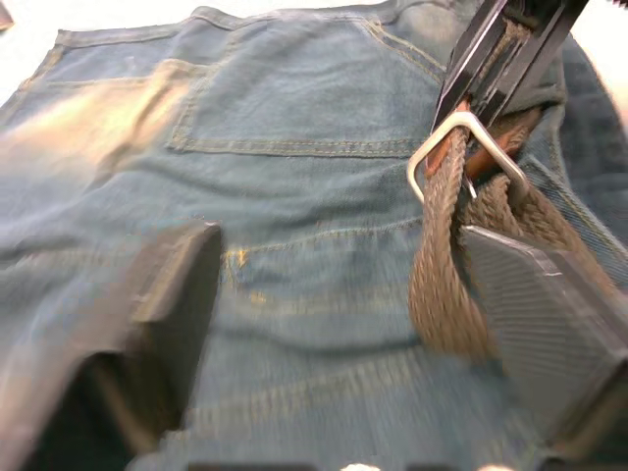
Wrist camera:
Prompt: What's the depth to point (290, 355) in cm?
Response: 16.7

Prompt: Point (22, 306): more than 9.1cm from the lens or not? Write 1 for yes and 0 for no.
Response: 1

Prompt: Estimate the real-world distance between the buckle at pixel (461, 146) and point (441, 288). I need it in cm.
Response: 5.8

Prompt: How much is the distance from point (200, 449) to point (173, 196) in cm?
Response: 14.3

Prompt: Is point (200, 449) nearer the camera than point (243, 321), or is it the reverse?
Response: point (200, 449)

Prompt: For this image, determine the depth of the buckle at pixel (461, 146). I need it in cm.
Response: 15.5

